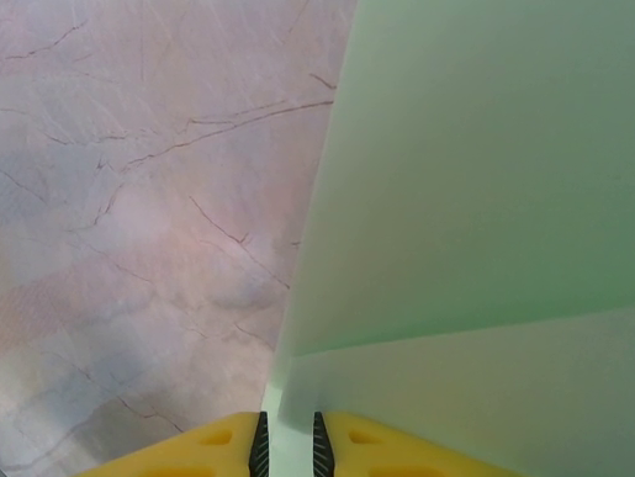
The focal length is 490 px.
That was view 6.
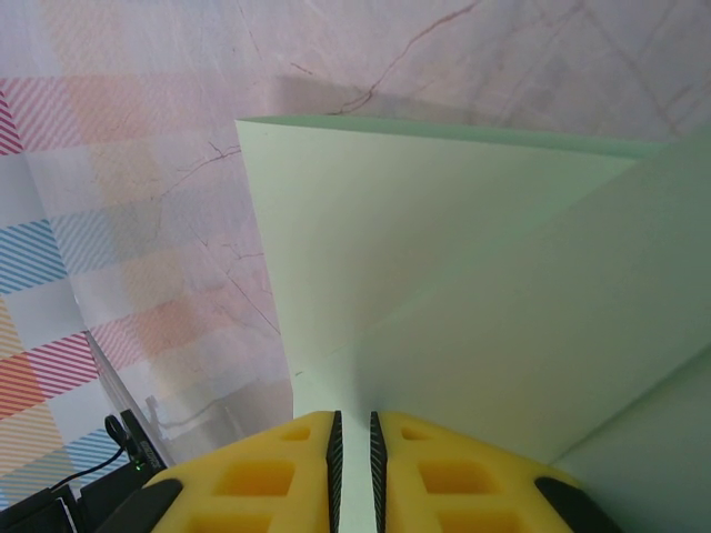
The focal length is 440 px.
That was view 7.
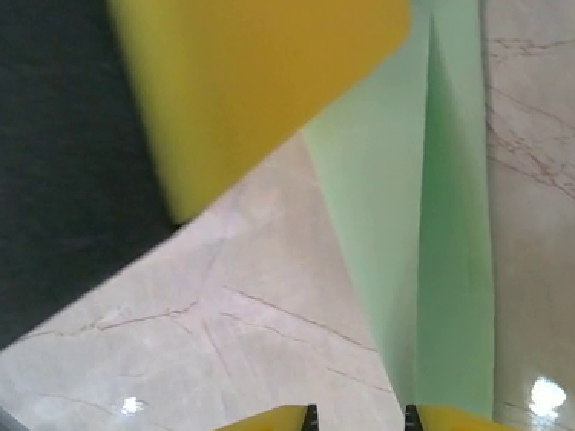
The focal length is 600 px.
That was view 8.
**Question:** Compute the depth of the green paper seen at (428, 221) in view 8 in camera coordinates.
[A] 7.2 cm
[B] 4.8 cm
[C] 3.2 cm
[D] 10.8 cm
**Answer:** D

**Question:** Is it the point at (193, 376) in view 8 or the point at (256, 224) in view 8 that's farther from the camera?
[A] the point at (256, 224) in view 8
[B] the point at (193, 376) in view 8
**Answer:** B

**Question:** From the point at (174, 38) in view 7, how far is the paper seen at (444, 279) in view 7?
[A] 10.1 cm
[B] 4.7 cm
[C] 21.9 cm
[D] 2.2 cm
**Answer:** A

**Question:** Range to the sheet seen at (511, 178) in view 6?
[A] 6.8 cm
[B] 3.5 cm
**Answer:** A

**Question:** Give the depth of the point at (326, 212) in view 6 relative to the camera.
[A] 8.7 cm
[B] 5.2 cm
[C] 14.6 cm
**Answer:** A

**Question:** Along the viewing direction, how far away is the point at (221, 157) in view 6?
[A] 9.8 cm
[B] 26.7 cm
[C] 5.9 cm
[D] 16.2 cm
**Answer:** A

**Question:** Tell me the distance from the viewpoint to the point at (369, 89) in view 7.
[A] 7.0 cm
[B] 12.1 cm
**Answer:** A

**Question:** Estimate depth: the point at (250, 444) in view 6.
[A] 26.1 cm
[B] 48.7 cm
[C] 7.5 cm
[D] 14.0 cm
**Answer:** C

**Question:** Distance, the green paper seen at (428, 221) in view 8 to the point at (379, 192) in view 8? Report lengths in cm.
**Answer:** 1.2 cm

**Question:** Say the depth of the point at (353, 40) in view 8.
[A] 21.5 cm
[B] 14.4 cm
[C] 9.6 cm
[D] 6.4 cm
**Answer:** D

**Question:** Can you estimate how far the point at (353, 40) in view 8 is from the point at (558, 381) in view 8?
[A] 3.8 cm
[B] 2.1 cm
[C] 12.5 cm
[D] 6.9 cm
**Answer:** D

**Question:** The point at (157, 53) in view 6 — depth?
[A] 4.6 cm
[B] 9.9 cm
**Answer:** B

